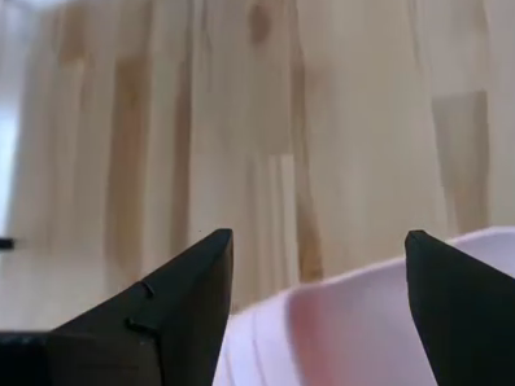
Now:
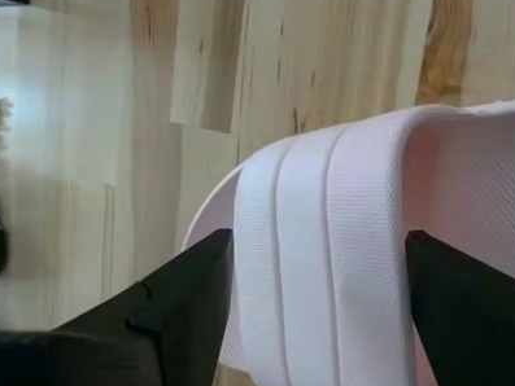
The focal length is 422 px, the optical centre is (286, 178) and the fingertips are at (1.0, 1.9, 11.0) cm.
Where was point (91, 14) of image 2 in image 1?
[71, 250]
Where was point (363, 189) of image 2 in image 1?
[275, 339]
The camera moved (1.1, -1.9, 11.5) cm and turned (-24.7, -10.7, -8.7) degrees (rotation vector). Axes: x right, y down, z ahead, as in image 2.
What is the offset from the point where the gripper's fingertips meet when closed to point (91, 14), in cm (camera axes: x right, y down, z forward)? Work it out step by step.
Match in image 1: (71, 250)
Lens distortion: small
Without the rotation = (71, 250) rotated by (24.7, 10.7, 8.7) degrees = (164, 40)
Parallax in x = 164 - 91 = 73 px
Pixels from centre = 164 - 286 = -122 px
Depth = (focal length × move right - pixels from centre × move ahead) / parallax = (422 × 1.1 - (-122) × 11.5) / 73 = (464.2 - (-1403)) / 73 = 1867.2 / 73 = 25.6 cm
Right of the camera = (x - centre x) × depth / focal length = (91 - 286) × 25.6 / 422 = -11.8 cm
Down from the camera = (y - centre y) × depth / focal length = (14 - 178) × 25.6 / 422 = -9.9 cm
From the fingertips = (right, down, depth) - fingertips = (-11.8, -9.9, 25.6) - (1.0, 1.9, 11.0) = (-12.8, -11.8, 14.6) cm
If I closed now, would that point be between the fingertips? no
